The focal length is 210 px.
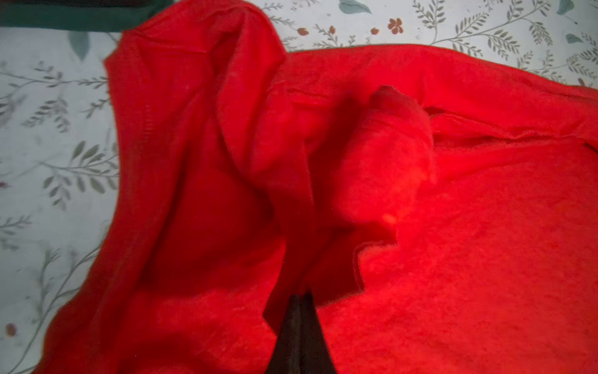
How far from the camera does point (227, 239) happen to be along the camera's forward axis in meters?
0.153

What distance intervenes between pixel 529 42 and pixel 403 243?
0.252 metres

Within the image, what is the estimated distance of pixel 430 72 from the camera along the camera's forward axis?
187 millimetres

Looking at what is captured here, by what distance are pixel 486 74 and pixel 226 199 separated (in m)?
0.241

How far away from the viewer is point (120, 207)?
14.7 centimetres

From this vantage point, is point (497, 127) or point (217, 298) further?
point (497, 127)

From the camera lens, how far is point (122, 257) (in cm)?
14.0

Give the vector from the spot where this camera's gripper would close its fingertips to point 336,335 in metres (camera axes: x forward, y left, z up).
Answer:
(0.065, -0.029, -0.054)

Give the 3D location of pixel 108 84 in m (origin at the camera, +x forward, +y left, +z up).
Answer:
(0.157, 0.144, 0.072)

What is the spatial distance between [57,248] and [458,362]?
1.015 feet

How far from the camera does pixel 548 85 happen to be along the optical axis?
19.2 centimetres

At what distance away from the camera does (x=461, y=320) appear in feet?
0.570

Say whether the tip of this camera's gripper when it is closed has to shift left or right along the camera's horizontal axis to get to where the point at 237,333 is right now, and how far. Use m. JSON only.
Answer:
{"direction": "left", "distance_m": 0.043}

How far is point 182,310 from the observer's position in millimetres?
141

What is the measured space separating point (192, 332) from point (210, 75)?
6.90 inches

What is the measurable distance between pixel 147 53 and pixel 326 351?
0.209m

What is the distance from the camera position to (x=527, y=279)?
0.613ft

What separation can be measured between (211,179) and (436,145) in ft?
0.625

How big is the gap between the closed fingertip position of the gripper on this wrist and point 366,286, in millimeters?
93

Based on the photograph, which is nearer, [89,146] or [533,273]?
[89,146]

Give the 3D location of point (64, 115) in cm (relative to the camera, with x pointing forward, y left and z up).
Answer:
(15.3, 17.2, 4.9)

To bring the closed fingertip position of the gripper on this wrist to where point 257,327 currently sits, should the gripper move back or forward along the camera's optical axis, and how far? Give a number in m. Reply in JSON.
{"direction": "forward", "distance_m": 0.055}

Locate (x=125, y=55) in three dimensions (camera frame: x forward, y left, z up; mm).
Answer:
(154, 128, 91)

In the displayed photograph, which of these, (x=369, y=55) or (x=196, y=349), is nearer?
(x=196, y=349)

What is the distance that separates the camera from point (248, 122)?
0.154m
